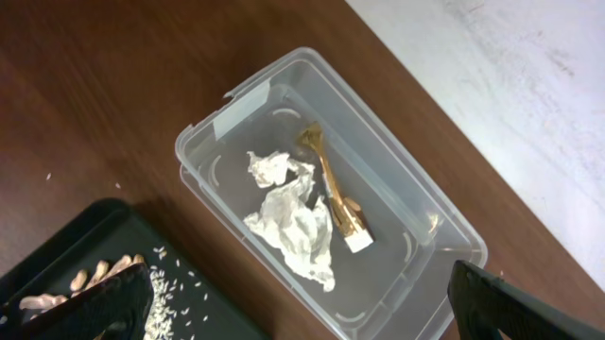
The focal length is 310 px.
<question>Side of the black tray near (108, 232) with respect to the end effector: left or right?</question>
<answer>Confirmed: left.</answer>
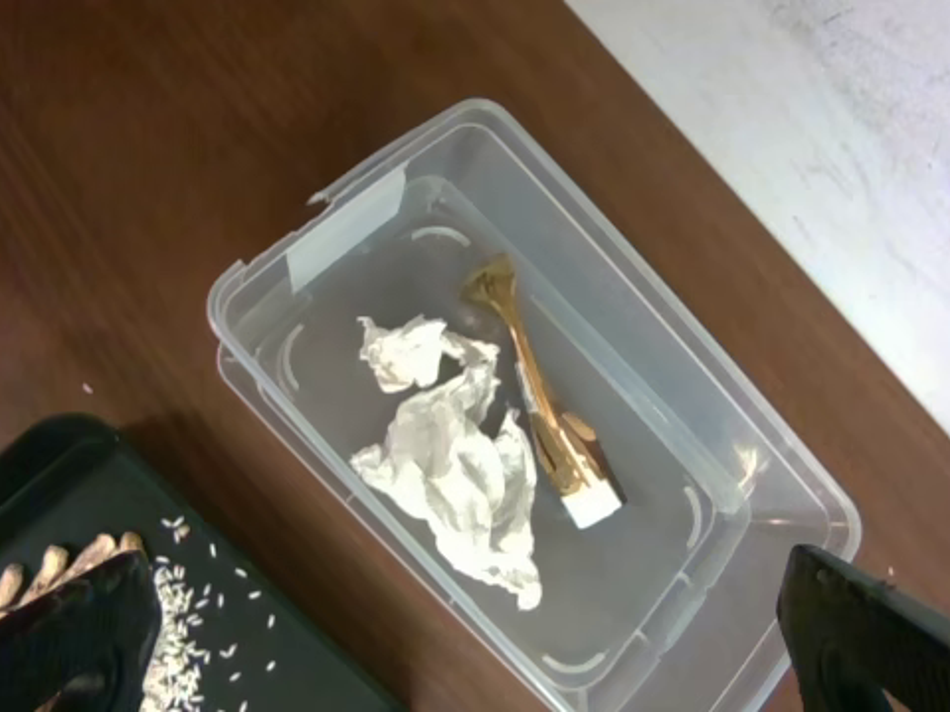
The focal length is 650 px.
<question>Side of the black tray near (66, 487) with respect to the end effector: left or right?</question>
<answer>Confirmed: left.</answer>
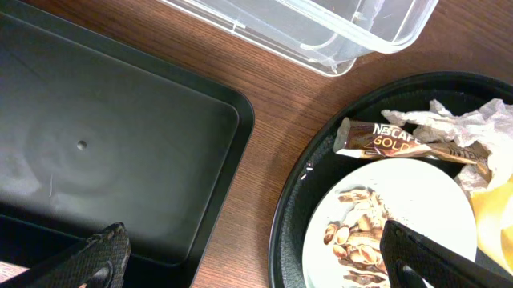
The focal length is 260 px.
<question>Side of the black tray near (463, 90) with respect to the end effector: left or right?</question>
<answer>Confirmed: right.</answer>
